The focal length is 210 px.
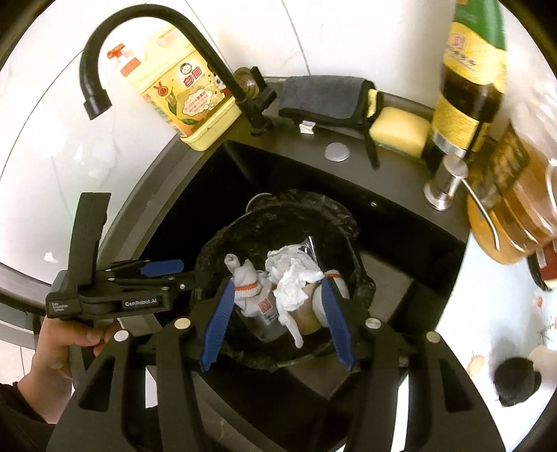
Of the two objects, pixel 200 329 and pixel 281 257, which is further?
pixel 281 257

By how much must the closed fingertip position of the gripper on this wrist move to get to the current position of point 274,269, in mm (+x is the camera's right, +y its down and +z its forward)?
(-4, 21, 185)

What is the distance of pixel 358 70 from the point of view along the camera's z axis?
0.714ft

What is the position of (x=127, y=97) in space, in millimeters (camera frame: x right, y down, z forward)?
(-253, -227, 244)

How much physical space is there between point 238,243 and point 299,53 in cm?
33.8

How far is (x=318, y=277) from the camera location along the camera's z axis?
0.941ft

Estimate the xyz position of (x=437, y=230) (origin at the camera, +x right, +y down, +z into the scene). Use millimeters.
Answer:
(178, 0, 188)

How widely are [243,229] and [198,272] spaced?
6.07 inches

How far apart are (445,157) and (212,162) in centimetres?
35.1

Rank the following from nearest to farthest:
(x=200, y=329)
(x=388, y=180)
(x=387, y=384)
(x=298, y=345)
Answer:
(x=387, y=384), (x=200, y=329), (x=388, y=180), (x=298, y=345)

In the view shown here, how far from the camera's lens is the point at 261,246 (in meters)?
0.407

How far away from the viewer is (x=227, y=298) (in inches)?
4.18

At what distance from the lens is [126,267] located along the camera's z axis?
0.205m

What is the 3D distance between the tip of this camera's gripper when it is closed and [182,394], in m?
0.090

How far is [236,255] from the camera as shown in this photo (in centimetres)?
38.2

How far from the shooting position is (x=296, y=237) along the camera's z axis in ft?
1.283

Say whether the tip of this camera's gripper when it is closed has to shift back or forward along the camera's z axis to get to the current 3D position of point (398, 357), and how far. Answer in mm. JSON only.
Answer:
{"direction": "back", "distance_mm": 73}

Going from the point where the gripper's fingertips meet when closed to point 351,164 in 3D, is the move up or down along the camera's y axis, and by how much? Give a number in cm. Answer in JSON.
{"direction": "up", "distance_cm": 11.9}

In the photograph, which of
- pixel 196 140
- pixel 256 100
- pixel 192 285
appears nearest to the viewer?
pixel 192 285

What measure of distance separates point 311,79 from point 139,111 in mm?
293

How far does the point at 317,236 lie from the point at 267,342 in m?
0.191

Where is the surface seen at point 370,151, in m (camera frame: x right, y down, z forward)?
(0.121, -0.101, 0.242)

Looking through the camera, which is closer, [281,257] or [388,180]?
[388,180]

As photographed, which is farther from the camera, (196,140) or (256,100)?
(196,140)

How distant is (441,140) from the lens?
0.527ft

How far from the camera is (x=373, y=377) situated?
0.164 ft

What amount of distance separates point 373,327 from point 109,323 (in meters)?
0.222
